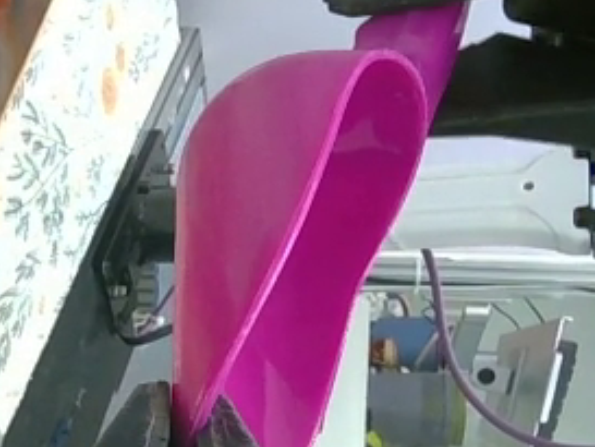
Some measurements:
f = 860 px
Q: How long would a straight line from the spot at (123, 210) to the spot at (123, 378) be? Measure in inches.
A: The distance is about 5.3 inches.
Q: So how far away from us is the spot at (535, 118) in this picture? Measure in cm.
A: The depth is 25.1 centimeters.
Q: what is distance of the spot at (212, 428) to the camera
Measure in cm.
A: Approximately 11.8 centimeters.
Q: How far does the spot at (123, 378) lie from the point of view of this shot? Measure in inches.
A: Roughly 26.1 inches.
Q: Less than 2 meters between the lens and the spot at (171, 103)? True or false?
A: True
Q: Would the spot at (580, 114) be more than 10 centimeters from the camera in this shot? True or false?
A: True
